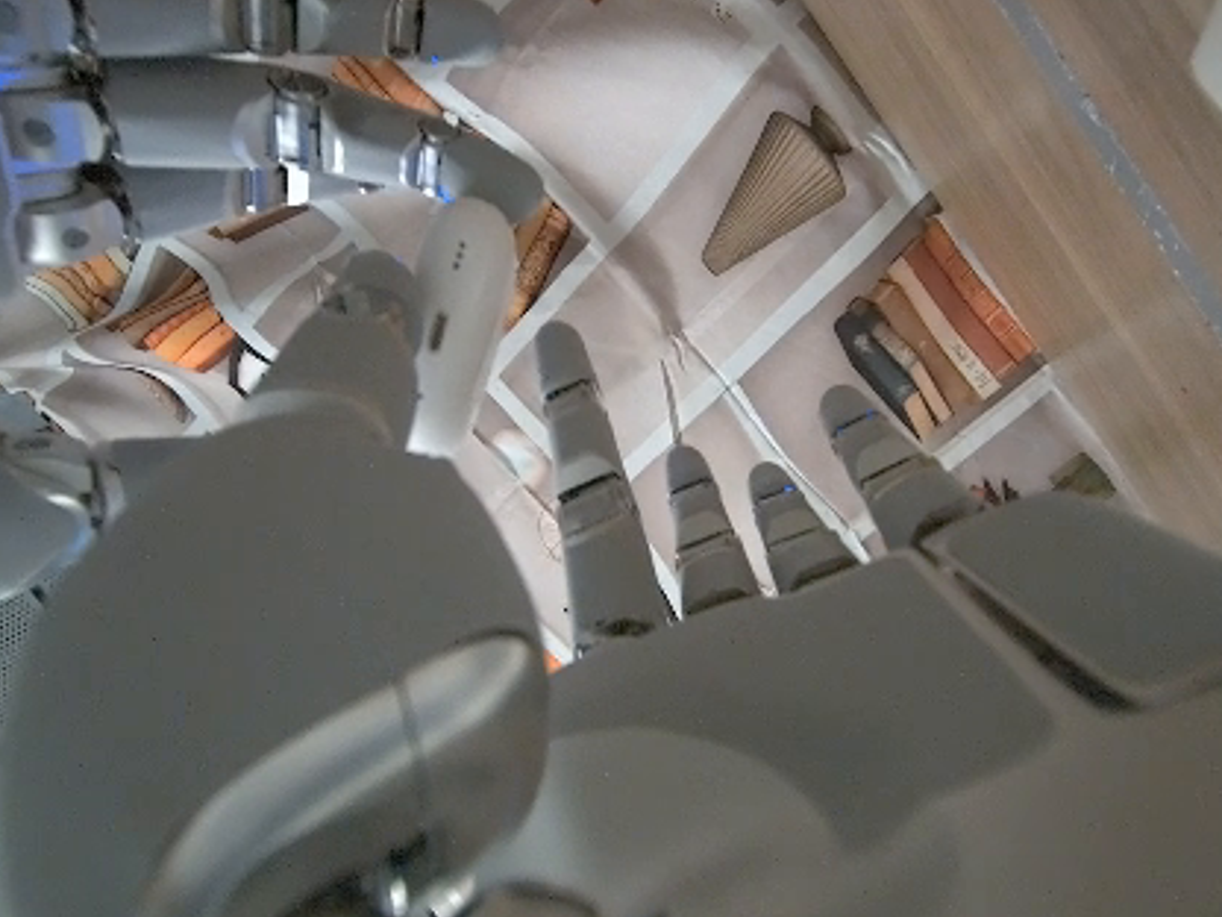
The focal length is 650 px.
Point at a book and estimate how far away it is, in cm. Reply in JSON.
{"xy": [941, 245], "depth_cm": 49.6}
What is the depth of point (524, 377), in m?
0.583
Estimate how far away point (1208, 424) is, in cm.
30.7
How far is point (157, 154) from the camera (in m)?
0.135
